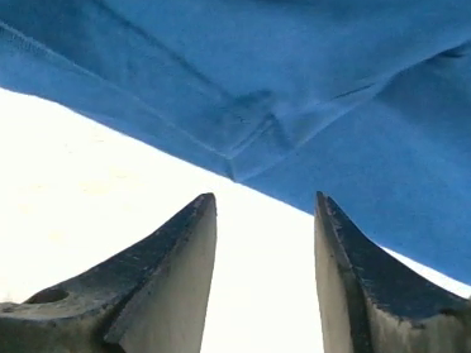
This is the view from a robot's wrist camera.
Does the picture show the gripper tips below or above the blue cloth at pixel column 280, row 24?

below

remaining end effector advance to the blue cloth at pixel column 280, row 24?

~0.07 m

